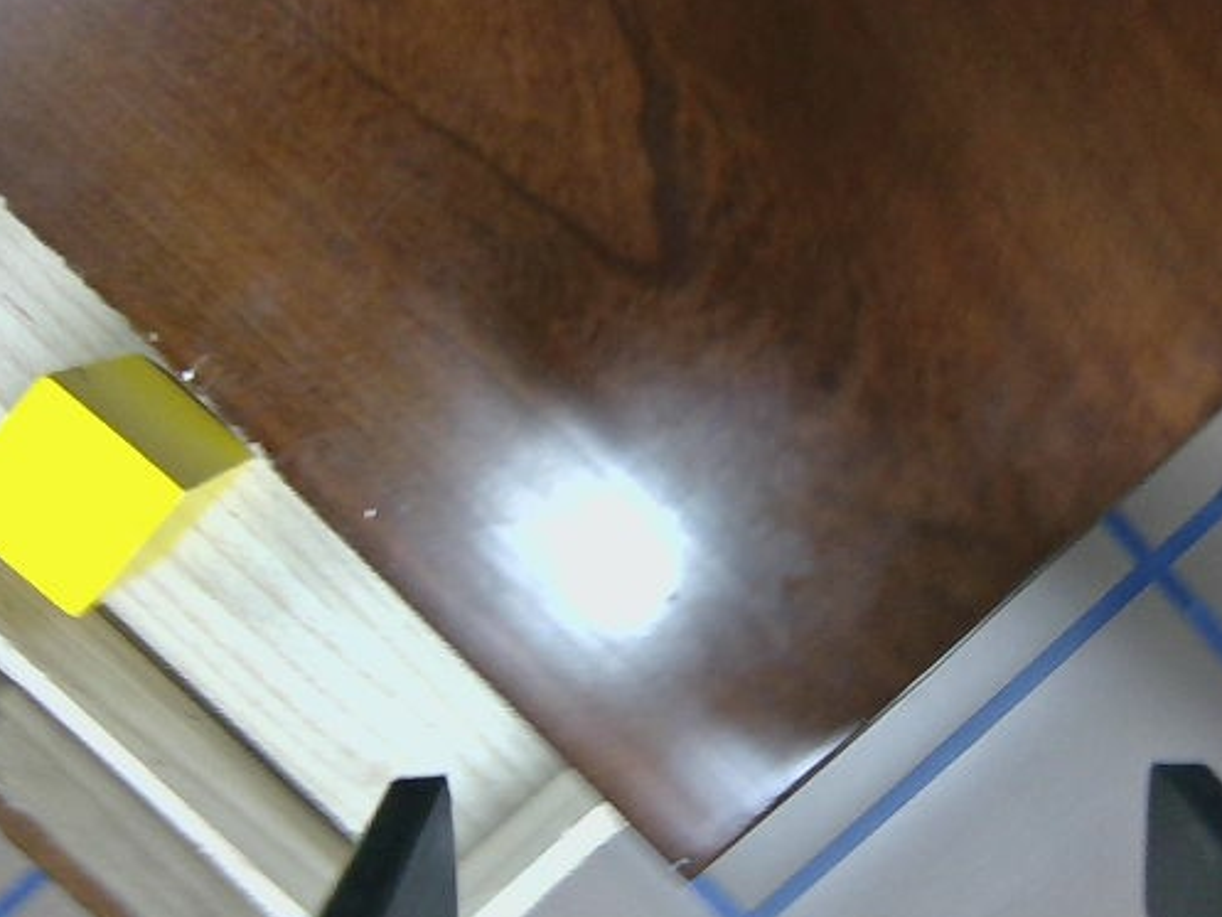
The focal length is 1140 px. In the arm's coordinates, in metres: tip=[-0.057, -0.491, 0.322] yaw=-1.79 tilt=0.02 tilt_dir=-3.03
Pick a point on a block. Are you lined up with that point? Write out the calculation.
Block: at (109, 458)
Spot straight below the gripper: (750, 559)
Offset right in the picture ≈ -0.203 m
Offset up in the picture ≈ 0.009 m
Picture right, in the arm's axes = (cos(yaw), sin(yaw)) = (cos(-1.79), sin(-1.79)) = (-0.217, -0.976)
Picture up, in the arm's axes = (-sin(yaw), cos(yaw)) = (0.976, -0.217)
Move = offset right · picture right + offset up · picture up = -0.203 · (-0.217, -0.976) + 0.009 · (0.976, -0.217) = (0.053, 0.196) m
Target = tip + move = (-0.057, -0.491) + (0.053, 0.196) = (-0.004, -0.295) m
Distance to move = √(0.053² + 0.196²) = 0.203 m
Lined up (within 0.02 m)? 0.203 ≥ 0.02, so no
